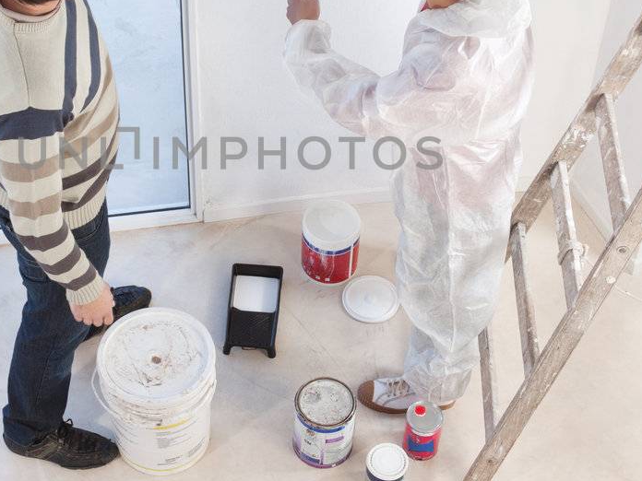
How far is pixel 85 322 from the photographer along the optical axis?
2.44 meters

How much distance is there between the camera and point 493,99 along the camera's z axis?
89.4 inches

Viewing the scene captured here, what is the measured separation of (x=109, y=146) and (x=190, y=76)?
684 mm

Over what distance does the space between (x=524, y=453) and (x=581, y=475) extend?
15cm

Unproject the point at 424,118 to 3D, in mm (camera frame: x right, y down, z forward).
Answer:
(207, -246, 2249)

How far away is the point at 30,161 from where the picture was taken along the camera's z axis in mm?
2016

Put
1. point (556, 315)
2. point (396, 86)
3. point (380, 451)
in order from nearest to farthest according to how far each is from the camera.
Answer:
point (396, 86), point (380, 451), point (556, 315)

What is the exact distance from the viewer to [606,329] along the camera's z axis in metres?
3.24

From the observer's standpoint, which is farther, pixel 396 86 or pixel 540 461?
pixel 540 461

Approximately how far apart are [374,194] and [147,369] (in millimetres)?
1203

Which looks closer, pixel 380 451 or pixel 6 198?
pixel 6 198

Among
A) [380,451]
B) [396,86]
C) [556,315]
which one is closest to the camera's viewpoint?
[396,86]

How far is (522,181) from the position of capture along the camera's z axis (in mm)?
3705

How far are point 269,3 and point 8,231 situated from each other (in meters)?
0.94

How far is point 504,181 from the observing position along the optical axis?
249 centimetres

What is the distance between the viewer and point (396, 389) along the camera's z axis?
117 inches

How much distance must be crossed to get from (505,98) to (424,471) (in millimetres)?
1055

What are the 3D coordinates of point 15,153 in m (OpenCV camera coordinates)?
(-0.56, -0.16, 2.00)

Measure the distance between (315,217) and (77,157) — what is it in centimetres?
105

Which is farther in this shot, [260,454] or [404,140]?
[260,454]

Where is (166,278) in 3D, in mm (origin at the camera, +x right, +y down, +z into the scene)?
(-452, 111, 3255)

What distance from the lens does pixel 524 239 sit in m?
2.86

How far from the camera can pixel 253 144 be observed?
328 centimetres
